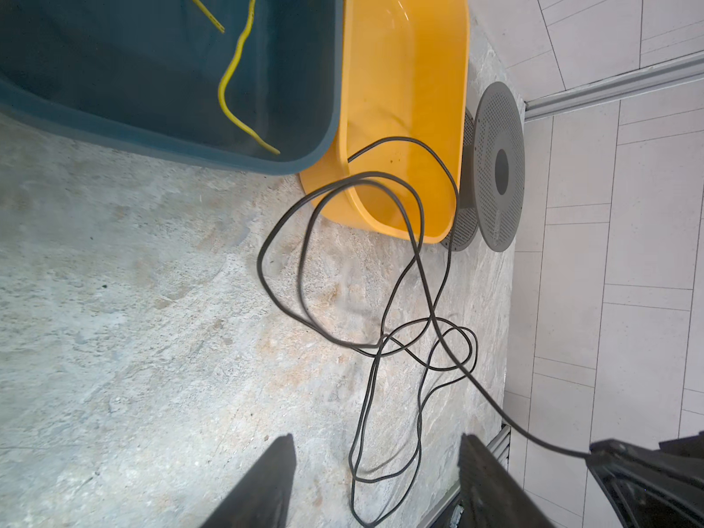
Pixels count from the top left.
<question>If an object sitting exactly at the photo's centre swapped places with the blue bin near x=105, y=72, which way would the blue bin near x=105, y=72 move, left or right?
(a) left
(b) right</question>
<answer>(b) right</answer>
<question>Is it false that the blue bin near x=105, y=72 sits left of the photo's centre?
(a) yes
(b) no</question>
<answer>(b) no</answer>
